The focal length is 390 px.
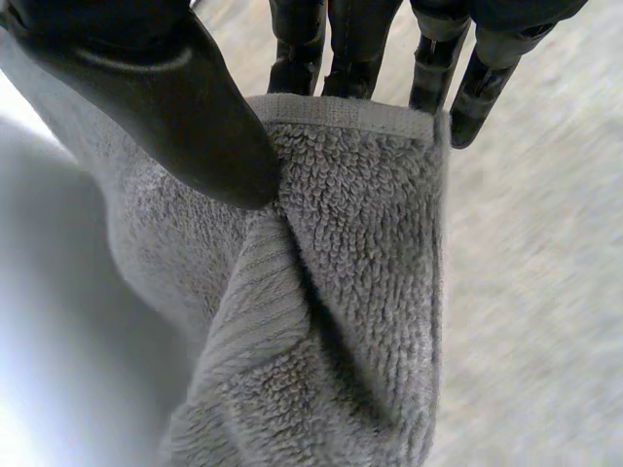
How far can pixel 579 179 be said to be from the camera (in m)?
0.531

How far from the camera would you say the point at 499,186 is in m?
0.573

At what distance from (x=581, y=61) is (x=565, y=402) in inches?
18.85

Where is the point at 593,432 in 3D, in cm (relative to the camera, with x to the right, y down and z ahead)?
(36.0, 25.5, 48.0)

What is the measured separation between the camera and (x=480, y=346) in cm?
54.8

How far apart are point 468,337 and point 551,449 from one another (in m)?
0.165

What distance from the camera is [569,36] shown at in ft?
1.854

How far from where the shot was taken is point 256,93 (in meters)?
0.799

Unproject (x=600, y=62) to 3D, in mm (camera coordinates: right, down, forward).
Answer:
(418, -240, 544)

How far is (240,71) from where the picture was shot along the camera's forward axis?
829mm

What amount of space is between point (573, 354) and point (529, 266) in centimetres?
12.6

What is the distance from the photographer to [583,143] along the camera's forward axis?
0.536 meters

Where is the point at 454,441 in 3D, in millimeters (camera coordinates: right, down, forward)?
(208, 301, 541)

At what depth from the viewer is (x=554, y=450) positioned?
0.492 meters

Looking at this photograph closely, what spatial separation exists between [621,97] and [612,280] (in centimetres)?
25.4

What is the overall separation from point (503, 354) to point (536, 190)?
240 mm

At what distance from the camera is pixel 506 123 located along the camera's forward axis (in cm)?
58.4

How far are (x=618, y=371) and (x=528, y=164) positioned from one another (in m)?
0.294
